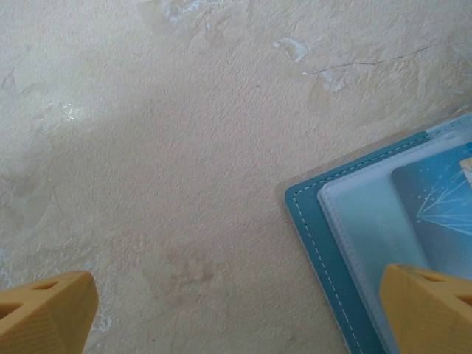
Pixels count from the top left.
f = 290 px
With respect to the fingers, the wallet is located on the right.
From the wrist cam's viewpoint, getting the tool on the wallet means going up.
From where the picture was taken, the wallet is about 105 mm away.
